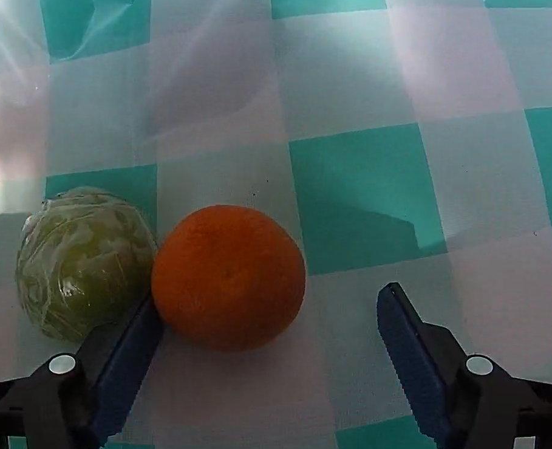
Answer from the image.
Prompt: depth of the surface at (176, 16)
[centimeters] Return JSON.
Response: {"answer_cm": 14.0}

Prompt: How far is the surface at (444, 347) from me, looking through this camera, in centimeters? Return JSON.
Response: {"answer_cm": 8.4}

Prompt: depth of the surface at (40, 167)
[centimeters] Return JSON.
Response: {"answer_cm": 15.1}

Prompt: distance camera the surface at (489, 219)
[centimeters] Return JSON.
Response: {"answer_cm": 13.9}

